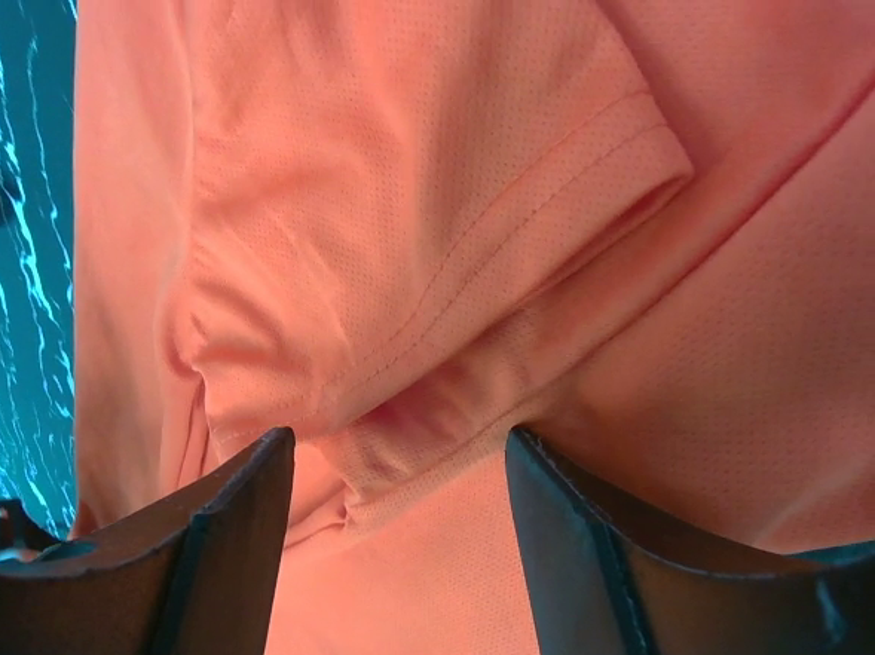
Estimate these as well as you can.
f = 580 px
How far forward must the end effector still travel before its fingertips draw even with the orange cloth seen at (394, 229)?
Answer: about 27 mm
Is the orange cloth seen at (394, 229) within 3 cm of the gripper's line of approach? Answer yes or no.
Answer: no
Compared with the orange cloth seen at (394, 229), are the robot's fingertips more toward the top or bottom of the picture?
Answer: bottom
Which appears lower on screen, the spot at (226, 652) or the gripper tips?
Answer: the spot at (226, 652)
